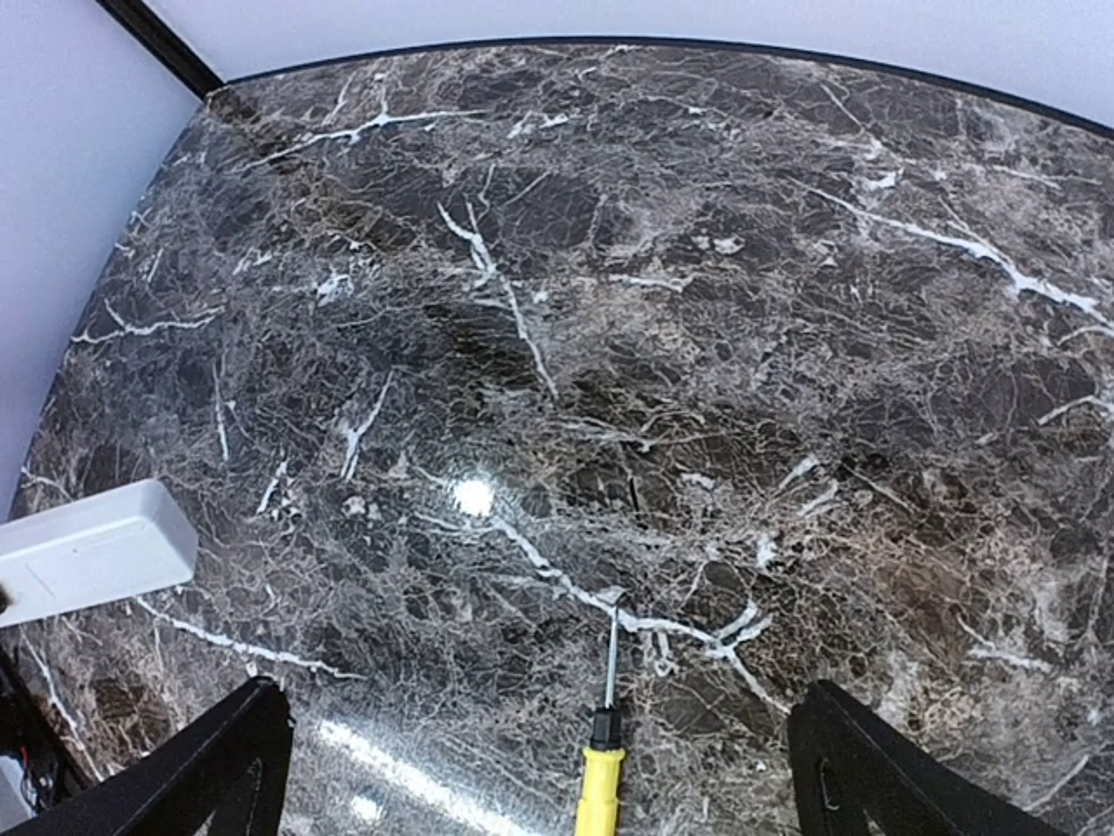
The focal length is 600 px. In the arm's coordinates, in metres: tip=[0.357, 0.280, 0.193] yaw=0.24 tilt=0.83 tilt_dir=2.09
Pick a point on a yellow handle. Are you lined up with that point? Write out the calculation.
Yellow handle: pixel (597, 814)
Where the gripper would land if lowered vertically: (662, 659)
Gap right in the picture ≈ -0.028 m
Gap up in the picture ≈ -0.071 m
Picture right, in the arm's axes = (cos(yaw), sin(yaw)) = (cos(0.24), sin(0.24)) = (0.971, 0.238)
Picture up, in the arm's axes = (-sin(yaw), cos(yaw)) = (-0.238, 0.971)
Move = gap right * picture right + gap up * picture up = -0.028 * (0.971, 0.238) + (-0.071) * (-0.238, 0.971) = (-0.010, -0.076) m
New position = tip + move = (0.357, 0.280) + (-0.010, -0.076) = (0.347, 0.204) m
Length of the move = sqrt((-0.010)^2 + (-0.076)^2) = 0.077 m
Lined up (within 0.02 m)? 0.077 >= 0.02, so no
